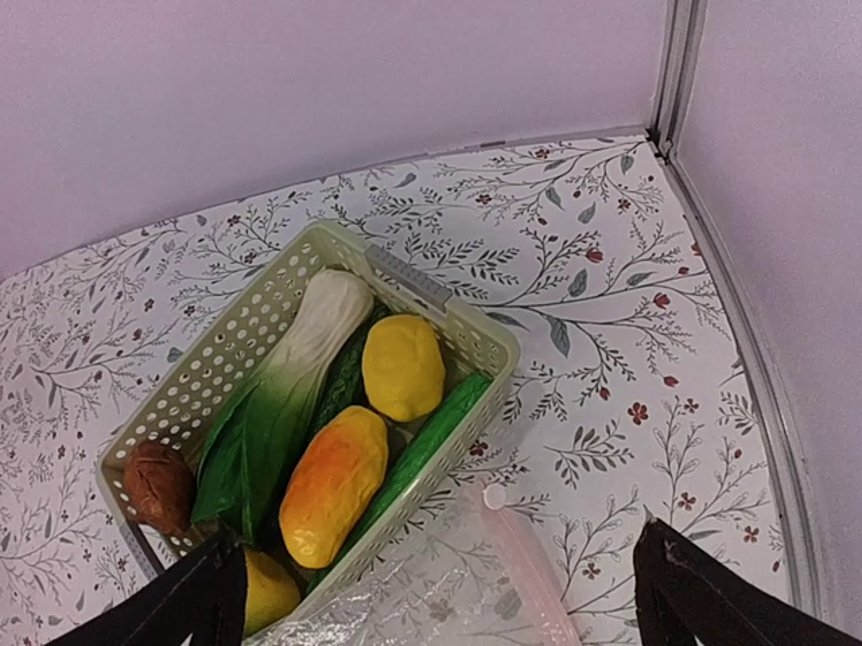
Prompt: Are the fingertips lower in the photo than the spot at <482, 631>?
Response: no

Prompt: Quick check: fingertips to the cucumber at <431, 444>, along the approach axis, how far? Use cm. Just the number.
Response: 17

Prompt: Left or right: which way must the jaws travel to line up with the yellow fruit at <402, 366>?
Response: left

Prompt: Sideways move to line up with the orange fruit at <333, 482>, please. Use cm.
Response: left 6

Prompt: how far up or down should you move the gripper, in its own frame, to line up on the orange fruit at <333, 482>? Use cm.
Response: down 12

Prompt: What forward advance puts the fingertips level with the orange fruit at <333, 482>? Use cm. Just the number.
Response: 15

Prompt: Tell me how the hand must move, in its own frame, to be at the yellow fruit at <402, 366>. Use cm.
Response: left 2; down 7; forward 21

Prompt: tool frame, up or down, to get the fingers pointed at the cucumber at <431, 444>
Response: down

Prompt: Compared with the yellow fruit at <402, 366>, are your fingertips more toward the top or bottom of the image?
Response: bottom

